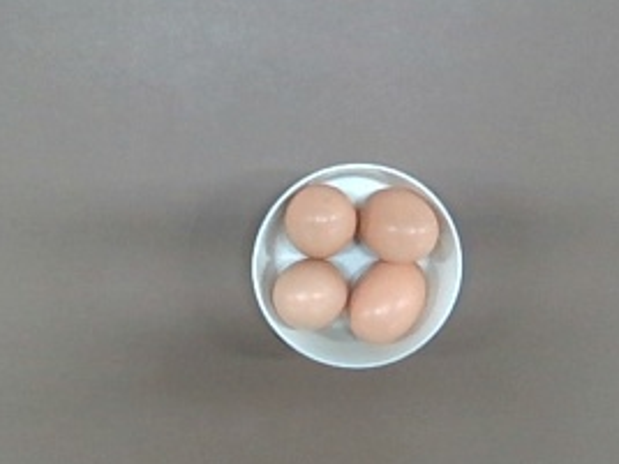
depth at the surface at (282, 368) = 571 mm.
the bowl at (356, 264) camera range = 536 mm.
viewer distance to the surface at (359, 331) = 519 mm.
